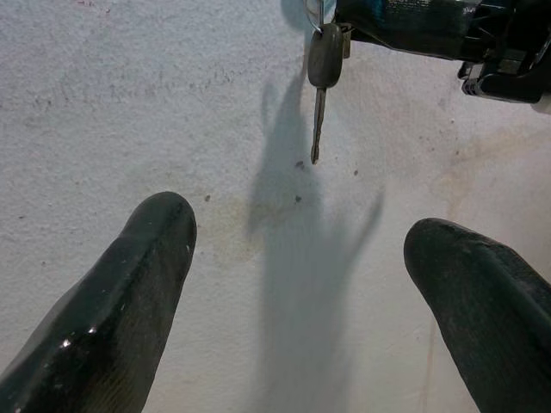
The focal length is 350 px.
* **the point at x=163, y=75 depth (from camera) (millimetres):** 193
* **d(the point at x=7, y=100, the point at x=27, y=324) (millimetres):** 125
* **distance camera to the point at x=103, y=157 (millimetres):** 193
